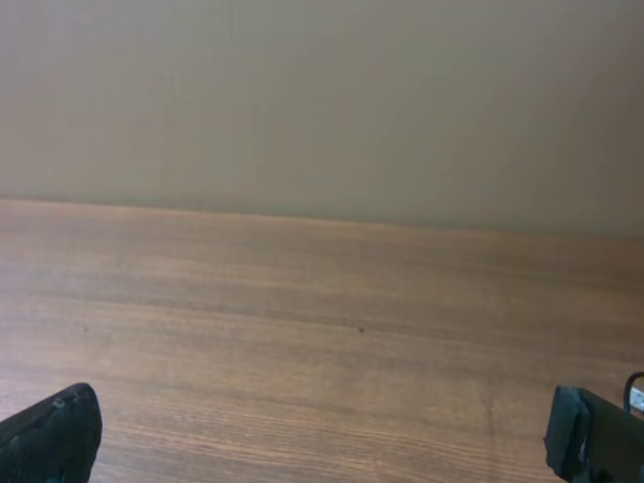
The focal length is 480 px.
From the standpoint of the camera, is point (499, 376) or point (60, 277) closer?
point (499, 376)

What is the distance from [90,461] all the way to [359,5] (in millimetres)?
545

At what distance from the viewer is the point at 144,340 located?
0.41 meters

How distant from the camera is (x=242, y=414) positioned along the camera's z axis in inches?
13.25

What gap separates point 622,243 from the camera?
0.57m

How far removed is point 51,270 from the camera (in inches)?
20.47

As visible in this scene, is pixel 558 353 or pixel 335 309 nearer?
pixel 558 353

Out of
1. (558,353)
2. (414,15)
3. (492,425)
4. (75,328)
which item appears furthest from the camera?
(414,15)

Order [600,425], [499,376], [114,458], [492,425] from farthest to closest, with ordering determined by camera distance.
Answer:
[499,376], [492,425], [114,458], [600,425]

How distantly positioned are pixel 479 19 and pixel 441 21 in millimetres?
42

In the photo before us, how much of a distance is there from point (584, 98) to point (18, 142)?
2.466 ft

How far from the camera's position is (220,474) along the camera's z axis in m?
0.29

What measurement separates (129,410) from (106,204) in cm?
43.2

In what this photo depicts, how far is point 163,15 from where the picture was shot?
22.47 inches

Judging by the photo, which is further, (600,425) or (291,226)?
(291,226)

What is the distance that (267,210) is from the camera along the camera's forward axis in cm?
66.6

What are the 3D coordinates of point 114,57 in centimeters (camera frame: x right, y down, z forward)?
(-26.3, -23.4, 60.3)

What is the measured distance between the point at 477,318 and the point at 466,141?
245 mm

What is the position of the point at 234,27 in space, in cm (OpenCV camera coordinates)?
(-10.4, -25.6, 56.4)

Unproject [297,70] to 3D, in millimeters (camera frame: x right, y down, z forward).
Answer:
(-29, -207, 575)

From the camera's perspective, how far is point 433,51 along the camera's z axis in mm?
542

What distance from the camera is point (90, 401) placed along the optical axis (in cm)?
9.2

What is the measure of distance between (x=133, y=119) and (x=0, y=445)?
635mm
